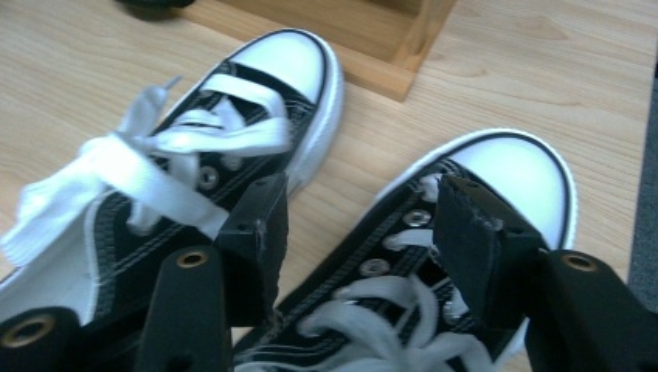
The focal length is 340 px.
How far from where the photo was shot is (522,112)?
0.753 feet

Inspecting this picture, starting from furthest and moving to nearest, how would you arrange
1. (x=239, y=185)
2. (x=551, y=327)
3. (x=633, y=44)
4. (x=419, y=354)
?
(x=633, y=44) → (x=239, y=185) → (x=419, y=354) → (x=551, y=327)

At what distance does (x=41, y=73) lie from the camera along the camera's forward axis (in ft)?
0.817

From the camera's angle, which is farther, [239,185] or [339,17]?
[339,17]

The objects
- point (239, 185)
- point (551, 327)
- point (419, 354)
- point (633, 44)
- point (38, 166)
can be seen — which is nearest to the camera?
point (551, 327)

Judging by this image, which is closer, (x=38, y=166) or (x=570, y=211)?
(x=570, y=211)

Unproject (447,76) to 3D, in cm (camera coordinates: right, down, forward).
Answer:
(8.7, -8.0, 24.4)

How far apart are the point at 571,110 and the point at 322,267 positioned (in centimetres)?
21.3

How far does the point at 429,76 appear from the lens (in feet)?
0.799

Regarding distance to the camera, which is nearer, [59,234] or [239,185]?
[59,234]

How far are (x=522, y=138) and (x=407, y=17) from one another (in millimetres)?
145

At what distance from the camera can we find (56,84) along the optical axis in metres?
0.245

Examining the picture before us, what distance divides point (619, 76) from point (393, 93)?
0.169 meters

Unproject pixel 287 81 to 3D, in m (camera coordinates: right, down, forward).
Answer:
(-0.022, -0.058, 0.185)

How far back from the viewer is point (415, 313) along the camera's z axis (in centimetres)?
11.2

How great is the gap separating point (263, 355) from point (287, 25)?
0.239 m

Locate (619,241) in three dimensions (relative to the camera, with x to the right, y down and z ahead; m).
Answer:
(0.166, 0.031, 0.190)

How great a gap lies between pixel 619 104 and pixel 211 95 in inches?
10.63

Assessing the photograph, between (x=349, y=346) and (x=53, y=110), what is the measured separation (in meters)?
0.260

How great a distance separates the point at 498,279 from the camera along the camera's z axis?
0.231 ft

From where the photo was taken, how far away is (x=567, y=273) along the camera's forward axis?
0.061 m

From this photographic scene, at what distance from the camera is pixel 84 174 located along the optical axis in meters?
0.116

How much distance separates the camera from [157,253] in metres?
0.128
